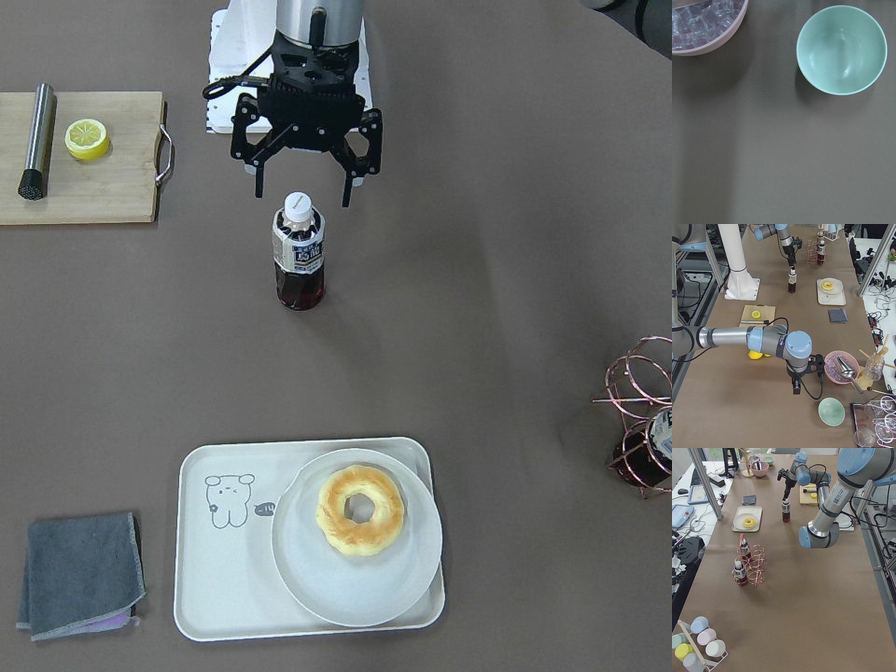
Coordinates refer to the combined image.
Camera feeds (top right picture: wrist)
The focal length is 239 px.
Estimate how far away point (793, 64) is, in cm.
41.6
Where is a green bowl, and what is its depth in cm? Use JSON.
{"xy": [841, 49], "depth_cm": 40.7}
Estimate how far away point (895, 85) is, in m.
0.415
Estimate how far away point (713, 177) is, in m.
0.411
